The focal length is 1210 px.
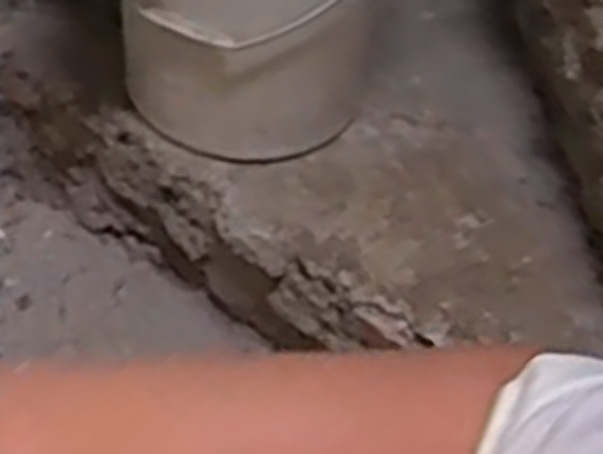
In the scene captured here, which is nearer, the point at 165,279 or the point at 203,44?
the point at 203,44

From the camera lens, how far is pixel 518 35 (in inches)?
52.24

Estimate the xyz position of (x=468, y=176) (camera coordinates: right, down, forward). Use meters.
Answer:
(0.170, -0.051, 1.224)

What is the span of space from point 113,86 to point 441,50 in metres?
0.368

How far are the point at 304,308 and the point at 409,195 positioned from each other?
149mm

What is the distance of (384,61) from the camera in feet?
4.475

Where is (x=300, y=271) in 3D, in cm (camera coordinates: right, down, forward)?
(0.0, 4.2, 114.8)

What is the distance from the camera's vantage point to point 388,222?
3.847 feet

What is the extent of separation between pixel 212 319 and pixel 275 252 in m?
0.152

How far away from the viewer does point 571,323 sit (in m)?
1.108

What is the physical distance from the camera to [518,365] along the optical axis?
0.373 m

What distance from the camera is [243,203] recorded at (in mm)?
1204

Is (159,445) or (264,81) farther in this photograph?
(264,81)

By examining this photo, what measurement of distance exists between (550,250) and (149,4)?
446 mm

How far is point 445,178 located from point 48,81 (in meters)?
0.426

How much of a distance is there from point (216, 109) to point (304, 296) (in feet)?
0.666

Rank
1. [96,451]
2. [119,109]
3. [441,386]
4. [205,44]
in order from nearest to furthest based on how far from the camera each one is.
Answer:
[96,451], [441,386], [205,44], [119,109]

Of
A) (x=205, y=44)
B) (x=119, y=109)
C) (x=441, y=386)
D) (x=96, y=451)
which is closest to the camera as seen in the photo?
(x=96, y=451)

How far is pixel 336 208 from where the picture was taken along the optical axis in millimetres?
1194

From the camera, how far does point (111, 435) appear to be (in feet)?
1.036

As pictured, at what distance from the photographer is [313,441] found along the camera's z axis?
34.6cm

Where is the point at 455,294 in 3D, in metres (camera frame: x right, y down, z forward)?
(0.143, 0.063, 1.129)
